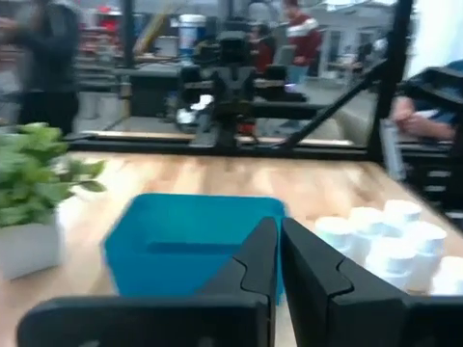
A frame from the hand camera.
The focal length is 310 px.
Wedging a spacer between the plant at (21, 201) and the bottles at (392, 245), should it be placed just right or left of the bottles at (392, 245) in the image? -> left
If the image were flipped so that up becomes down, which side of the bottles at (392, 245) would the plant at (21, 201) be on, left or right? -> left
